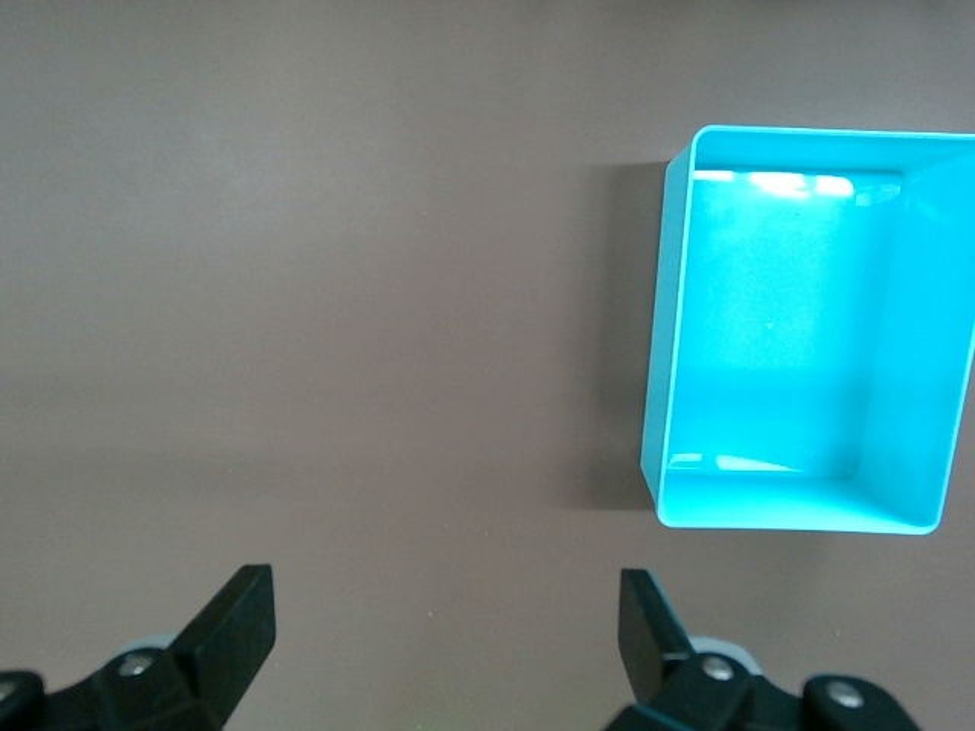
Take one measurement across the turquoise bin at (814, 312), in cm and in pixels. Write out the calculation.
Physical span ≈ 32.2 cm
Edge pixels: (803, 529), (817, 130)
Span in pixels = sqrt((817 - 803)^2 + (529 - 130)^2) = 399 px
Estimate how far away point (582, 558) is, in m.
0.61
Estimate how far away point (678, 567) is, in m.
0.61
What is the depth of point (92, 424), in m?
0.59
